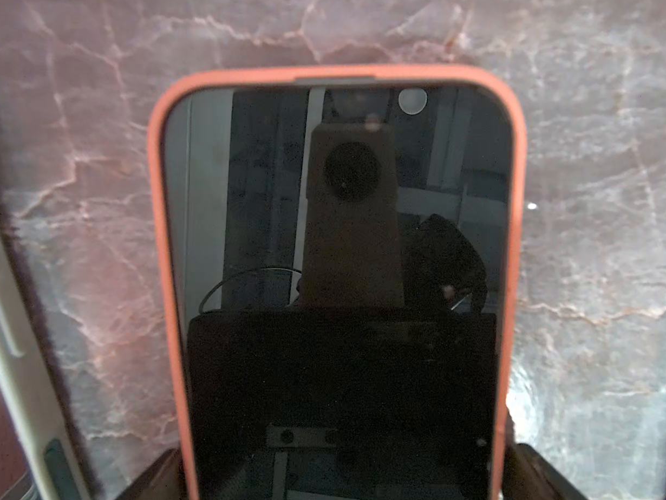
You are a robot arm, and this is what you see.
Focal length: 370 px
Please report the left/right offset of the coral phone at (338, 271) from the gripper. [centimeters]
Answer:
To line the gripper up with the coral phone at (338, 271), it needs to move 0.2 centimetres to the left.
What's the range from the camera to the coral phone at (338, 271) (centimeters)?
Answer:
The coral phone at (338, 271) has a depth from the camera of 7.7 centimetres.
